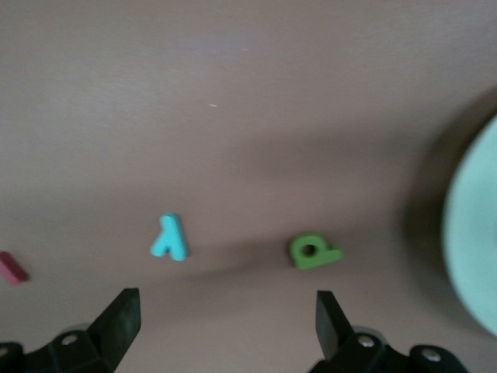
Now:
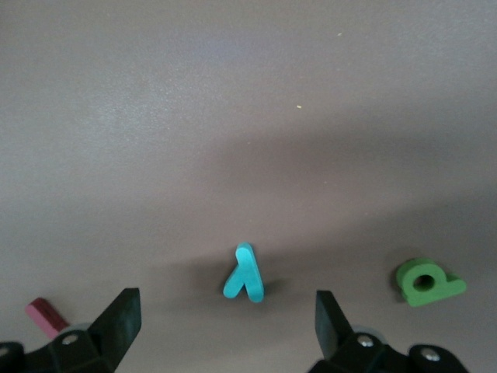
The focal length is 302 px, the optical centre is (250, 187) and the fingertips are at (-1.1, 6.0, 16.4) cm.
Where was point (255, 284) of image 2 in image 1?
[178, 246]
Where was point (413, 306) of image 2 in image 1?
[301, 270]
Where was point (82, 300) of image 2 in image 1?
[38, 253]
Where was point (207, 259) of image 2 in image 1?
[140, 224]
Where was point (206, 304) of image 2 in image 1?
[138, 260]
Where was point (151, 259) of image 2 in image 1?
[95, 222]
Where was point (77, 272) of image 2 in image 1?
[34, 231]
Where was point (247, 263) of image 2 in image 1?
[172, 229]
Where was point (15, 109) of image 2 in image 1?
out of view
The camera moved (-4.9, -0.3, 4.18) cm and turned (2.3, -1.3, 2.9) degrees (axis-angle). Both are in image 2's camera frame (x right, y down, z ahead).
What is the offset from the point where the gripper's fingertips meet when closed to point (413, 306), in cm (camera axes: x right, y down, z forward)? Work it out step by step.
Match in image 1: (301, 270)
Lens distortion: small
Without the rotation = (301, 270) rotated by (-2.3, 1.3, -2.9) degrees = (313, 281)
Parallax in x = 313 - 413 = -100 px
Pixels from centre = 313 - 250 = 63 px
Depth = (focal length * move right - pixels from centre * move ahead) / parallax = (302 * (-4.9) - 63 * 4.18) / (-100) = (-1479.8 - 263.34) / (-100) = -1743.14 / (-100) = 17.4 cm
Right of the camera = (x - centre x) * depth / focal length = (413 - 250) * 17.4 / 302 = 9.4 cm
Down from the camera = (y - centre y) * depth / focal length = (306 - 187) * 17.4 / 302 = 6.9 cm
Offset = (right, down, depth) - fingertips = (9.4, 6.9, 17.4) - (-1.1, 6.0, 16.4) = (10.5, 0.9, 1.0) cm
Would the fingertips close on that exact spot? no
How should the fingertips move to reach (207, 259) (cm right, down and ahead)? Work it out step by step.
Match in image 1: (140, 224)
Lens distortion: small
Without the rotation = (140, 224) rotated by (-2.3, 1.3, -2.9) degrees = (149, 241)
Parallax in x = 149 - 207 = -58 px
Pixels from centre = 149 - 250 = -101 px
Depth = (focal length * move right - pixels from centre * move ahead) / parallax = (302 * (-4.9) - (-101) * 4.18) / (-58) = (-1479.8 - (-422.18)) / (-58) = -1057.62 / (-58) = 18.2 cm
Right of the camera = (x - centre x) * depth / focal length = (207 - 250) * 18.2 / 302 = -2.6 cm
Down from the camera = (y - centre y) * depth / focal length = (259 - 187) * 18.2 / 302 = 4.3 cm
Offset = (right, down, depth) - fingertips = (-2.6, 4.3, 18.2) - (-1.1, 6.0, 16.4) = (-1.5, -1.7, 1.8) cm
Would the fingertips close on that exact spot? no
